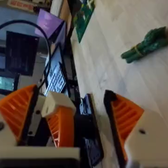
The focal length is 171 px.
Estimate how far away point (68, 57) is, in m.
0.897
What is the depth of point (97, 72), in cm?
51.1
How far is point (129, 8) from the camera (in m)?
0.397
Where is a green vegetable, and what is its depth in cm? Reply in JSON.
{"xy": [148, 43], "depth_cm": 28.4}
